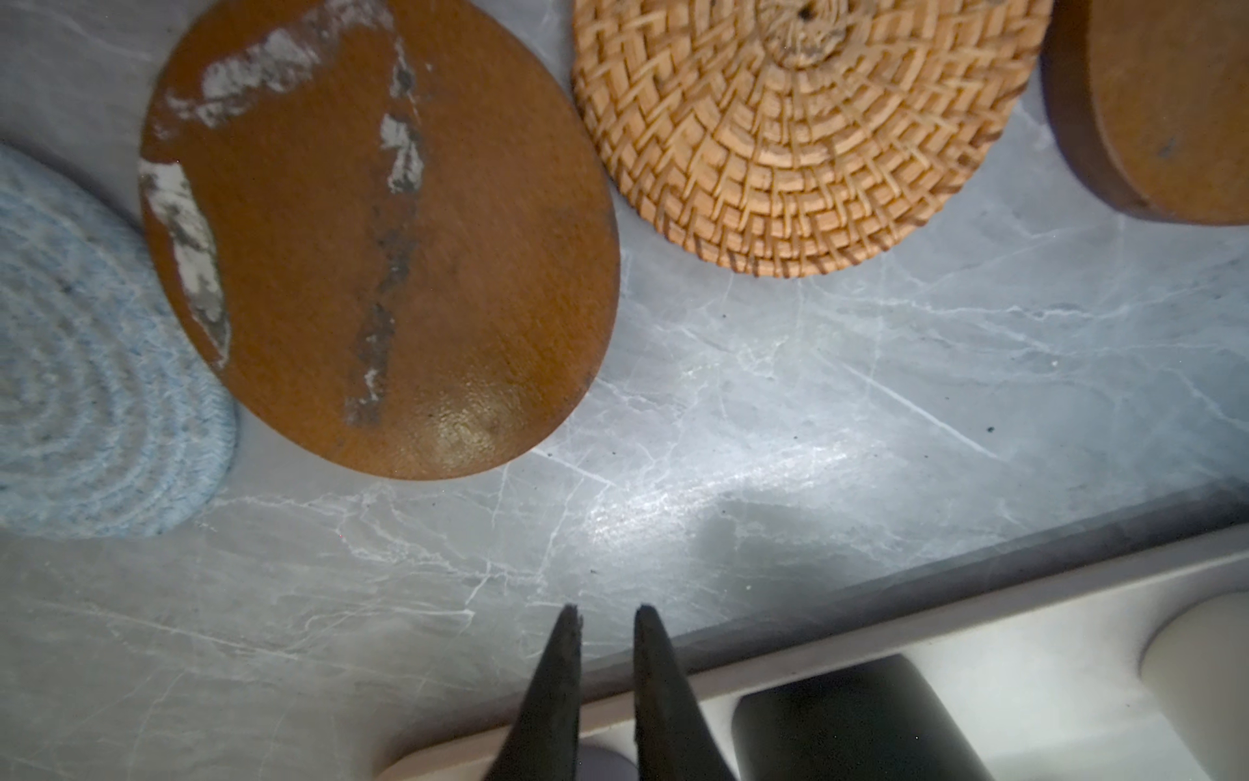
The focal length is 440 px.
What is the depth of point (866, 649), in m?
0.150
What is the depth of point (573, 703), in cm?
6.8
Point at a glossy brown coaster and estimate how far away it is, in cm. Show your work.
Pixel: (379, 218)
Endpoints: (148, 239), (617, 239)
Size in the image = 617 − 148 = 469 px
Real size ≈ 10.7 cm
Distance = focal length × real size ÷ size in the image = 440 × 10.7 ÷ 469 = 10.0 cm
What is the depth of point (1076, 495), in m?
0.149
